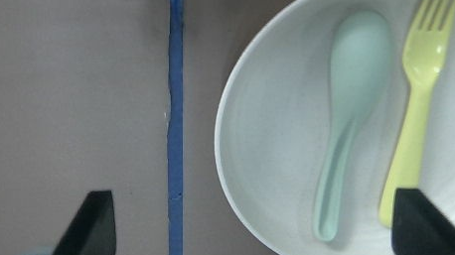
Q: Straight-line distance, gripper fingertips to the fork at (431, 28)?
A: 16.5 centimetres, roughly.
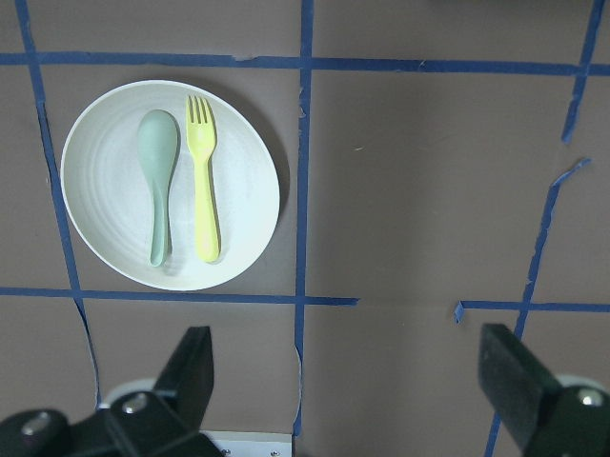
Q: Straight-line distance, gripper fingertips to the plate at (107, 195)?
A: 34.6 centimetres, roughly.
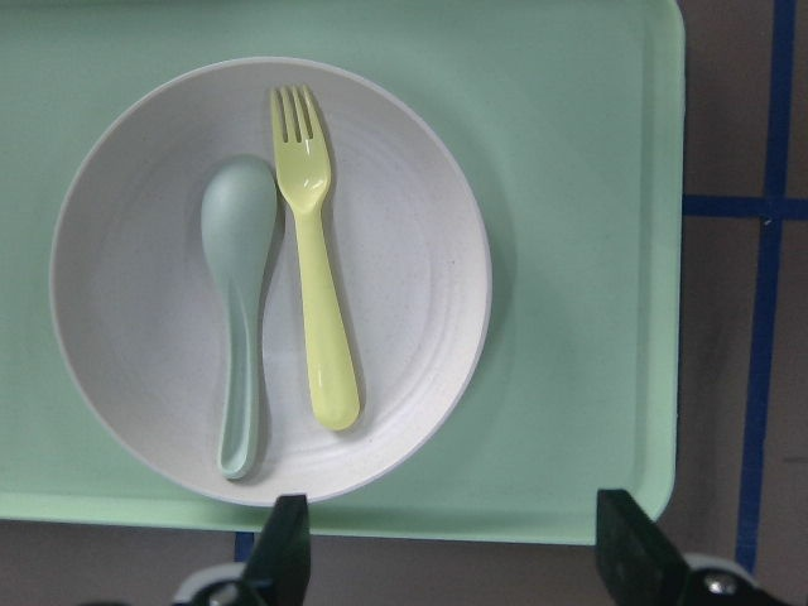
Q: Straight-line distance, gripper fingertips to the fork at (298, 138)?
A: 18.7 centimetres, roughly.
